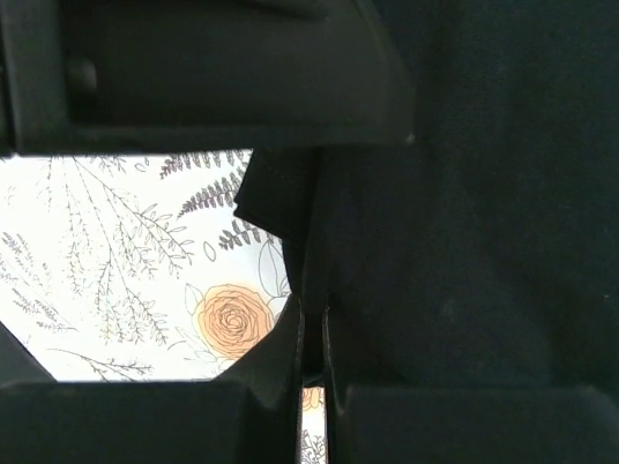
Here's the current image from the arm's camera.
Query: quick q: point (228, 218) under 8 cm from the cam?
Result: No.
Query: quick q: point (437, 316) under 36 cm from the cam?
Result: Yes.
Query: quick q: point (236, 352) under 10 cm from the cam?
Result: No.
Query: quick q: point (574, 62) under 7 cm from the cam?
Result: No.
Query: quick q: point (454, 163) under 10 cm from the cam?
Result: No.
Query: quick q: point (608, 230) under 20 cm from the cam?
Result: Yes.
